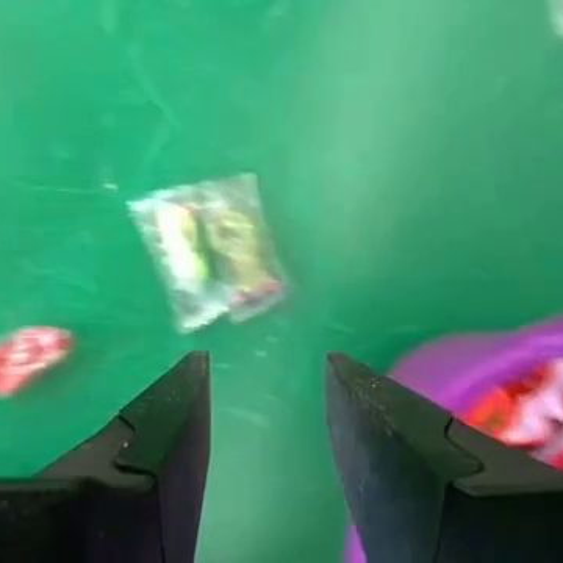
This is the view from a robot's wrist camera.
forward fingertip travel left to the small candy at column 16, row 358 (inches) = 5.9
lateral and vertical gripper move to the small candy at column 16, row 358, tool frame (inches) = left: 4.9, down: 3.0
